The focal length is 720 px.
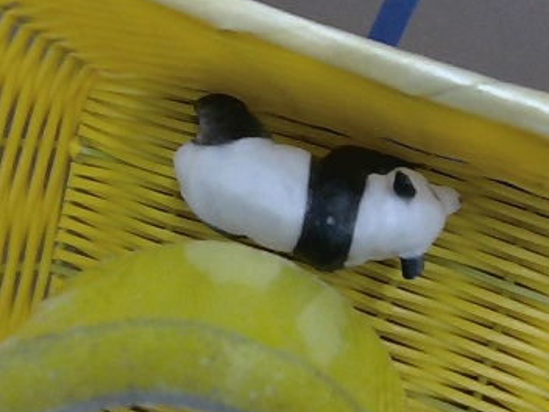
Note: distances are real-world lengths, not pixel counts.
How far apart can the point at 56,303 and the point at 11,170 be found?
0.10 m

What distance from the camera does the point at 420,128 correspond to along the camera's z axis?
0.20 m

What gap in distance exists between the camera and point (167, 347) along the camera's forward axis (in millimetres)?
140

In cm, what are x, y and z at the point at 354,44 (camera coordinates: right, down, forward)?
(1.9, -3.8, 16.5)

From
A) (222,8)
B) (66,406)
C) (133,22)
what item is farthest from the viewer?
(133,22)

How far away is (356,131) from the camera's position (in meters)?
0.23

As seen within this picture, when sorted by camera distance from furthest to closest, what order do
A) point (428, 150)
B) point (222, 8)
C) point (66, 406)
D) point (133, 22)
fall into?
point (428, 150) → point (133, 22) → point (222, 8) → point (66, 406)

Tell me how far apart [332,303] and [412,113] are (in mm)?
58

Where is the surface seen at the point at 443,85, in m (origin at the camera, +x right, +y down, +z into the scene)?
(0.039, -0.028, 0.162)

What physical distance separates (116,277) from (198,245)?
0.063ft

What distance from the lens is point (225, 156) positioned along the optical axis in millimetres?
202

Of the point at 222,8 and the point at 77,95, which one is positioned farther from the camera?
the point at 77,95

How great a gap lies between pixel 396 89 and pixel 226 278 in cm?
6.0

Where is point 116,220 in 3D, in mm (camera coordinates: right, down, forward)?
(-54, 5, 252)

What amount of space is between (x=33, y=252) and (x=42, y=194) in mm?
20

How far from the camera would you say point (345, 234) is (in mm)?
195

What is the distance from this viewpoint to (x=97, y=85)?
0.797ft

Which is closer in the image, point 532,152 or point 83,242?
point 532,152

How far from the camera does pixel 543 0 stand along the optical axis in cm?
22.1

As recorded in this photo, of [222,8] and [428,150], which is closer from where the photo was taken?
[222,8]

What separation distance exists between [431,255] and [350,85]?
0.08 m

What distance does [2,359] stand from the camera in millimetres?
149

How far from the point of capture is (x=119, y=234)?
25.3cm
